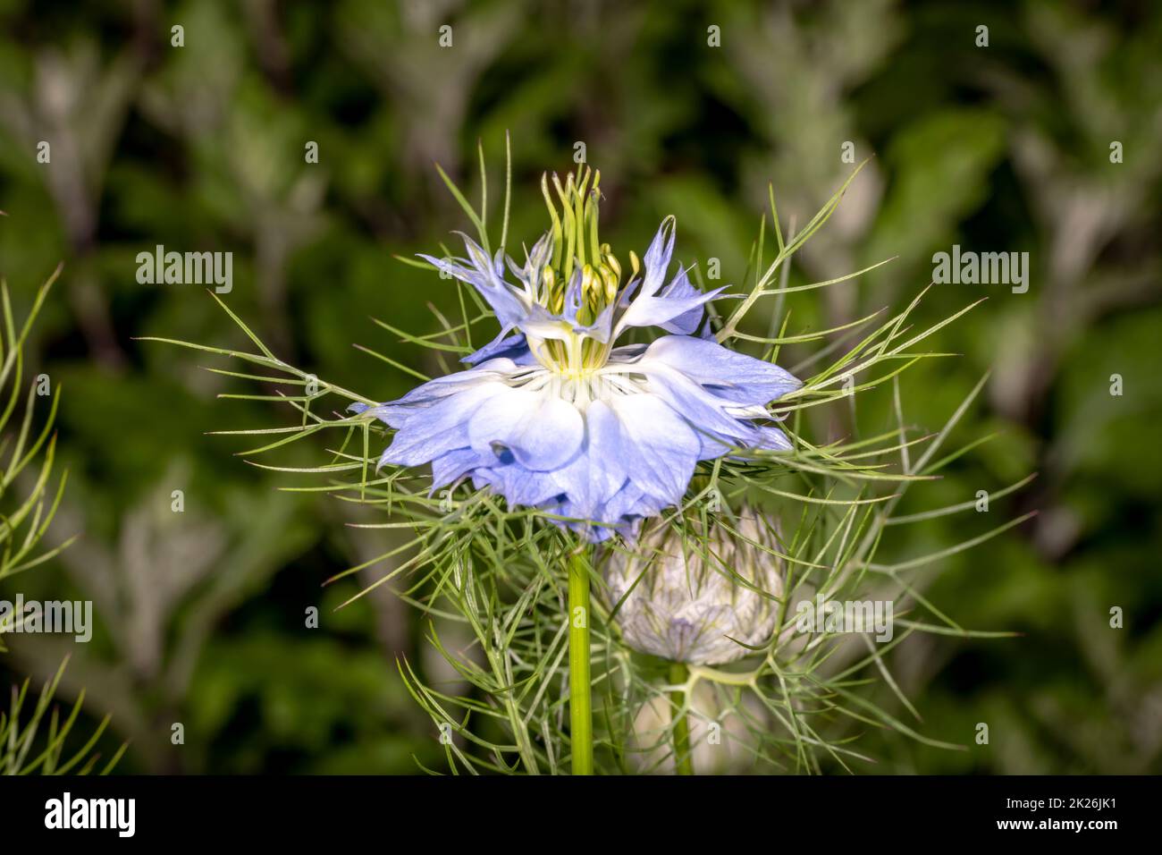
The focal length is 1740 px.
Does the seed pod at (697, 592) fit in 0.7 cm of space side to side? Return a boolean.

false

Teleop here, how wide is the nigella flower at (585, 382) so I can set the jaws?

about 4.0 cm

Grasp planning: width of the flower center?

about 1.0 cm

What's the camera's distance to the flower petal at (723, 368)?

about 16.5 cm

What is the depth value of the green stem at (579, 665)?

about 15.7 cm

